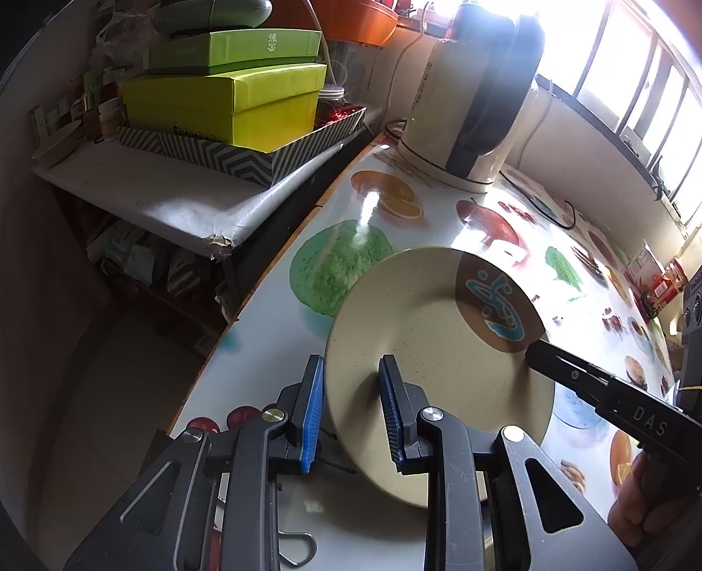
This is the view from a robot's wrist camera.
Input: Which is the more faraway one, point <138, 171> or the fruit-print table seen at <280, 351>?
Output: point <138, 171>
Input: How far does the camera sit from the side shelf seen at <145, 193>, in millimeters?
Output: about 199 mm
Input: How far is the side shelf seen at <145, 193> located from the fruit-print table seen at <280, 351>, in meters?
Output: about 0.220 m
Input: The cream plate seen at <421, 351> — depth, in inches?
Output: about 5.3 in
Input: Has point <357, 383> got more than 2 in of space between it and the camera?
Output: yes
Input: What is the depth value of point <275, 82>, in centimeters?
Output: about 19.0 cm
